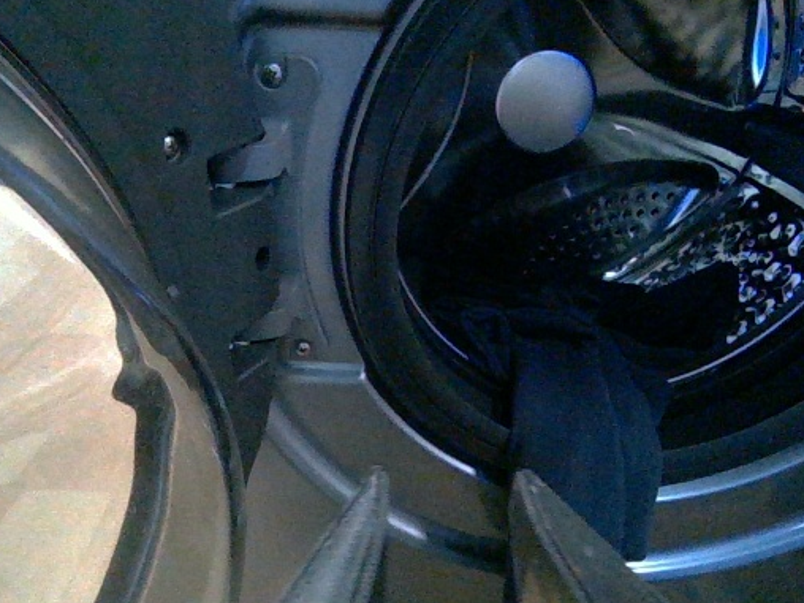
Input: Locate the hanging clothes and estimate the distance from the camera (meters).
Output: (580, 443), 0.424 m
